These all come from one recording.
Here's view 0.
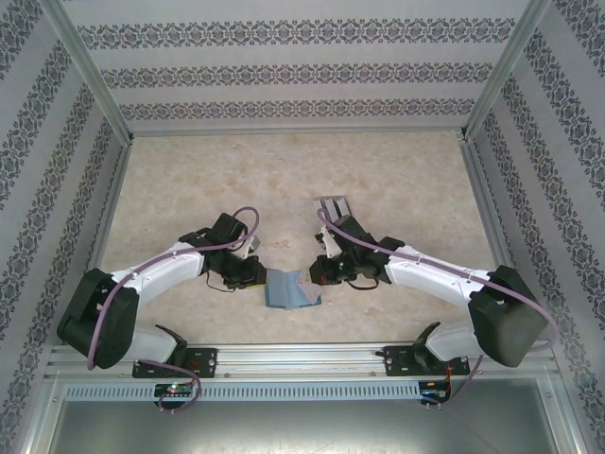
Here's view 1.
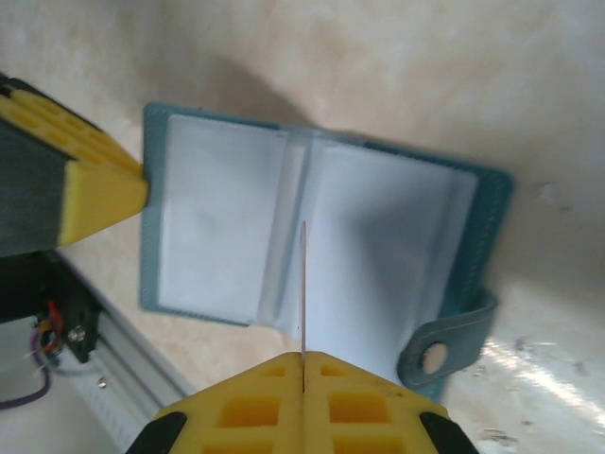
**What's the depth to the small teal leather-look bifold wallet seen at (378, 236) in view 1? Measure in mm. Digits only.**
151

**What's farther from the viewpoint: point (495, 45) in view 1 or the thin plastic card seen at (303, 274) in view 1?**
thin plastic card seen at (303, 274) in view 1

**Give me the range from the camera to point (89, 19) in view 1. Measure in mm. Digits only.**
272

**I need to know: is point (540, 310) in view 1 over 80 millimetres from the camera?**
yes

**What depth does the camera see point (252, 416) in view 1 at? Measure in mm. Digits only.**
72

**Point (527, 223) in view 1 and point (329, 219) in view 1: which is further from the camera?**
point (329, 219) in view 1

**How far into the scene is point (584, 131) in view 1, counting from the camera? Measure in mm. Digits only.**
113

